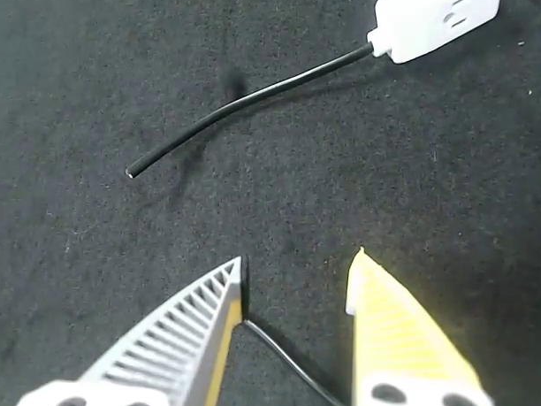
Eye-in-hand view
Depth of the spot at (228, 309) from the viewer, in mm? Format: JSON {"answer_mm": 105}
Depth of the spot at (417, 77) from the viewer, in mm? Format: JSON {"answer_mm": 182}
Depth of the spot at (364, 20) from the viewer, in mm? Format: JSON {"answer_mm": 200}
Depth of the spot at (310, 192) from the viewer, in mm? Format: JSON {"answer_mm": 176}
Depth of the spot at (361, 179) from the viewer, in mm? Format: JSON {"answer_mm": 172}
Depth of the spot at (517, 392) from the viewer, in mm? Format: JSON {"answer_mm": 133}
